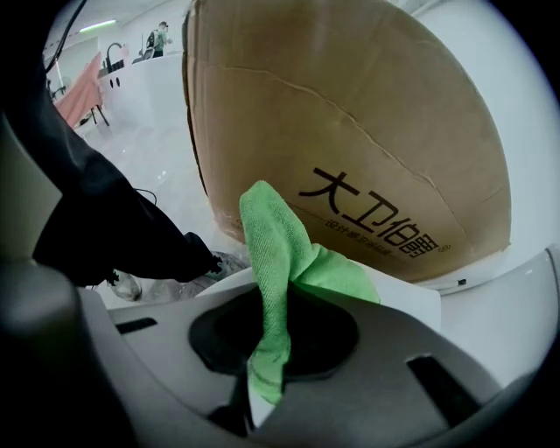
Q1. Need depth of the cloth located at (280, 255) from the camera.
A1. 4.0 inches

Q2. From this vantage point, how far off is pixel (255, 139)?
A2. 6.3 inches

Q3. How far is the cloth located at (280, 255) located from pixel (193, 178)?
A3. 29.4 inches

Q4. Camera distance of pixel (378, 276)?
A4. 5.7 inches

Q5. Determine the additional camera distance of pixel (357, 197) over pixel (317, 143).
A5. 1.5 inches

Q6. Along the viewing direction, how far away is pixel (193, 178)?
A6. 24.5 inches

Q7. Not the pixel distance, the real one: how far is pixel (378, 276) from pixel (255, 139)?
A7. 9.7 inches

